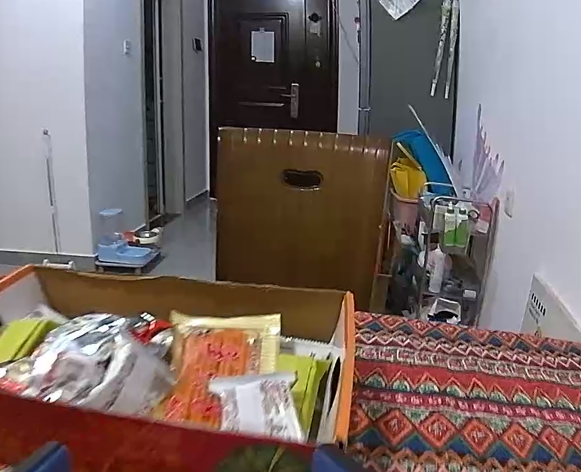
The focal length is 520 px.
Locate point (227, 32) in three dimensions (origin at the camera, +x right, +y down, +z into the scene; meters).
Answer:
(-0.498, -1.876, 4.450)

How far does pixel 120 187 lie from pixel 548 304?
257.8cm

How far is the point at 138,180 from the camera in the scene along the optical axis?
3329mm

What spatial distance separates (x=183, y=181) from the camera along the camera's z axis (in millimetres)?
4239

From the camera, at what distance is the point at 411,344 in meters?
0.515

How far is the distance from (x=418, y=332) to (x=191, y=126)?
161.39 inches

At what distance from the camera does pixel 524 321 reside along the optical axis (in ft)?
4.462

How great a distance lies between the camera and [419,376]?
17.96 inches

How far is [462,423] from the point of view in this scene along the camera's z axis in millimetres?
381

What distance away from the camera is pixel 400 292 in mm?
2202

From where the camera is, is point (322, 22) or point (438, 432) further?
point (322, 22)

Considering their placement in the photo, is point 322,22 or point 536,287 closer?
point 536,287

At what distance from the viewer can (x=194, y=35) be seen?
13.966 ft

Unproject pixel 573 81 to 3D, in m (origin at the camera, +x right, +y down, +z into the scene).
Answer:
(0.732, -0.421, 1.140)

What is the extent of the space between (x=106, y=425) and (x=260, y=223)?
902 millimetres

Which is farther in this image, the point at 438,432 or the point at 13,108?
the point at 13,108

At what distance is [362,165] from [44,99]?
84.46 inches

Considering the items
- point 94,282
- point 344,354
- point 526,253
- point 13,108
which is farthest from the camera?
point 13,108

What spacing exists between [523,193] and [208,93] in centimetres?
359.8

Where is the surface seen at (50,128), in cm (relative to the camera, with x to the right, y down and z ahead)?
(-128.1, -63.9, 259.3)

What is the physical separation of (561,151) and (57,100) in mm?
2412

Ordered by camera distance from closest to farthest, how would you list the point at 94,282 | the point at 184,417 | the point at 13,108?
the point at 184,417
the point at 94,282
the point at 13,108

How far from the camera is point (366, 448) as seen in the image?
34.6 cm
